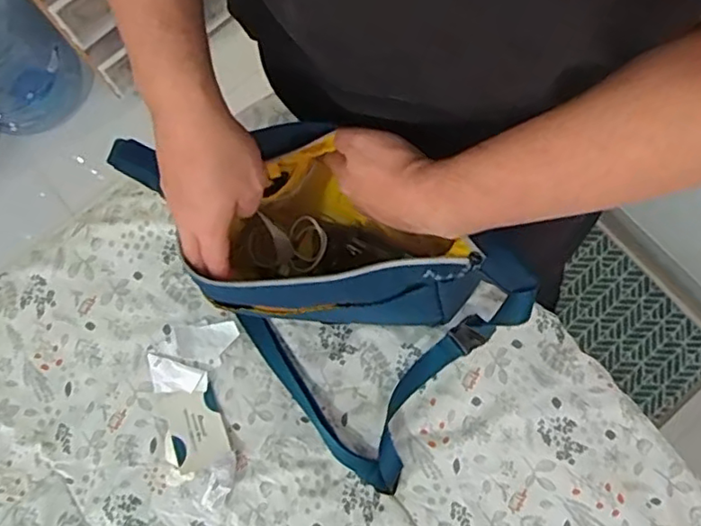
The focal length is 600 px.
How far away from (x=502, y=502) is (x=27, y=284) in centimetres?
59.0

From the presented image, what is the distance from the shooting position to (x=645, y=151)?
310 millimetres

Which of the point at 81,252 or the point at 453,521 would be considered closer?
the point at 453,521

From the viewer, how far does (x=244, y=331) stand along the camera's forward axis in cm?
67.5

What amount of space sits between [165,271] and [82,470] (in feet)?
0.757

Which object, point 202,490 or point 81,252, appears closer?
point 202,490

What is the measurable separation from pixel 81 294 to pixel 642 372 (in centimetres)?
105.4

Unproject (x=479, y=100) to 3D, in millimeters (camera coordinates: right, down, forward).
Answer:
(76, -96, 356)

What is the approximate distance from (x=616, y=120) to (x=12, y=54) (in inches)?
48.46

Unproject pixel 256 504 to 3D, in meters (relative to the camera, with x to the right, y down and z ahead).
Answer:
(-0.099, 0.252, 0.632)

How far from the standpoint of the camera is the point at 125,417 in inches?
26.04

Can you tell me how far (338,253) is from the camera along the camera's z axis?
0.635m

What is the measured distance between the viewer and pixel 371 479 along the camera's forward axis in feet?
2.109

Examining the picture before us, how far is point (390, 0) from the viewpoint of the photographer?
1.036 ft

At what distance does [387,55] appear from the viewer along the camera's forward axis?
35.7 centimetres

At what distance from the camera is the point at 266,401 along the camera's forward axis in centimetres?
65.9

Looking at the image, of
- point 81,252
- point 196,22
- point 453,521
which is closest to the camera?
point 196,22

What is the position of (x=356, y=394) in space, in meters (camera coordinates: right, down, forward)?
(0.007, 0.144, 0.664)

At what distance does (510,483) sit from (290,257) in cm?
33.5

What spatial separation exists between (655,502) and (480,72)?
0.521 metres

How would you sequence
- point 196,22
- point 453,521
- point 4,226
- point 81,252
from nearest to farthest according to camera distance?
point 196,22
point 453,521
point 81,252
point 4,226

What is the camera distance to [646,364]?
122.2cm

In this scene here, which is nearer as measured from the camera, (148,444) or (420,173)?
(420,173)
